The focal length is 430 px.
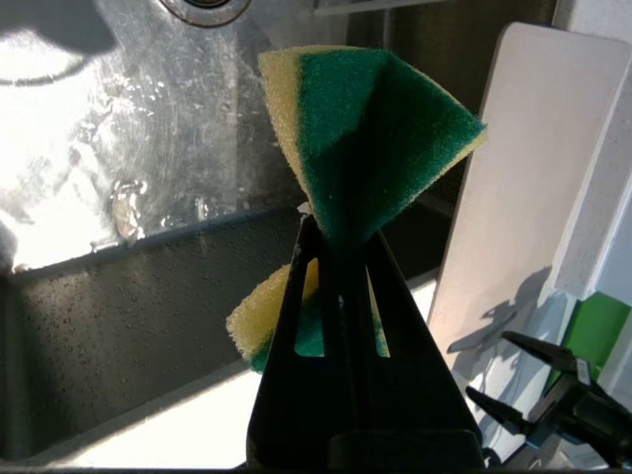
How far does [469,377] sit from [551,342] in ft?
0.814

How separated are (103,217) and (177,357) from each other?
0.180 metres

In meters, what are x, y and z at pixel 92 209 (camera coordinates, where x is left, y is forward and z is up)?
(0.219, 0.410, 0.027)

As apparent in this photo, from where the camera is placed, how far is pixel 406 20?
51.8 centimetres

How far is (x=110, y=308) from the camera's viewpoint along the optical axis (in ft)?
1.213

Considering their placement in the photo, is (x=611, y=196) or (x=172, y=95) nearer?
(x=172, y=95)

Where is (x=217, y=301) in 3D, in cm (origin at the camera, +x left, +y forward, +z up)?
(9.1, 38.9, -5.9)

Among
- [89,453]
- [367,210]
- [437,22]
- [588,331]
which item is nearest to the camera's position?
[367,210]

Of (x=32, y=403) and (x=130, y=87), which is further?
(x=130, y=87)

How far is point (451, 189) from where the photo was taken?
53.0 centimetres

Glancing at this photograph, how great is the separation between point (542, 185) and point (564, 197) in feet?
0.217

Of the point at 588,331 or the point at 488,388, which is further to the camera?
the point at 588,331

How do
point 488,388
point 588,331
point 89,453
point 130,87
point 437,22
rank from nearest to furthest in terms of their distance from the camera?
point 89,453, point 130,87, point 437,22, point 488,388, point 588,331

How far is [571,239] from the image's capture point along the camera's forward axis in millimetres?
606

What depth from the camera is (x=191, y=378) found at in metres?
0.307

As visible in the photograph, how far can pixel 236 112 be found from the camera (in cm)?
46.9

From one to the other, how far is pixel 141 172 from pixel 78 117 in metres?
0.076

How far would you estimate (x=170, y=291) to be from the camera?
15.53 inches

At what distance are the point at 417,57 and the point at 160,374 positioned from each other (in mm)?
453

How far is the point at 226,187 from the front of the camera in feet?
1.614

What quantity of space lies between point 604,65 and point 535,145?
120 mm

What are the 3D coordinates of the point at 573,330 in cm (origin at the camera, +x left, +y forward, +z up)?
(-45.5, 76.6, -16.5)

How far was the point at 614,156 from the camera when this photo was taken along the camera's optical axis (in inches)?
20.98
